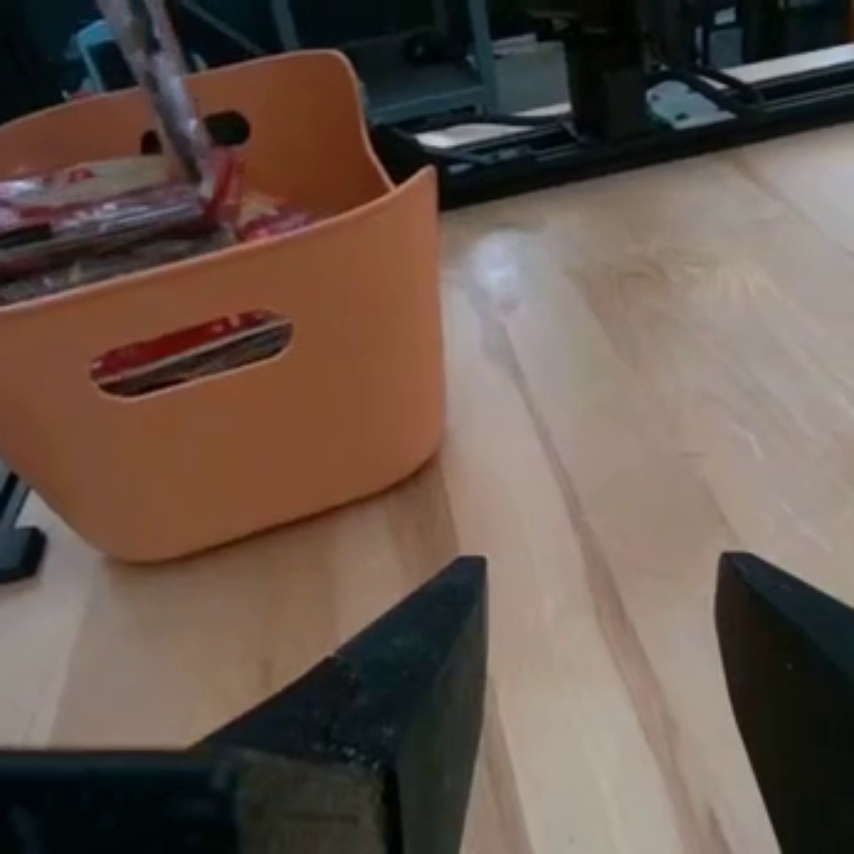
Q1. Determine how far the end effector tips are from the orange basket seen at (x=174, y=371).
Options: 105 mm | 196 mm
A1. 196 mm

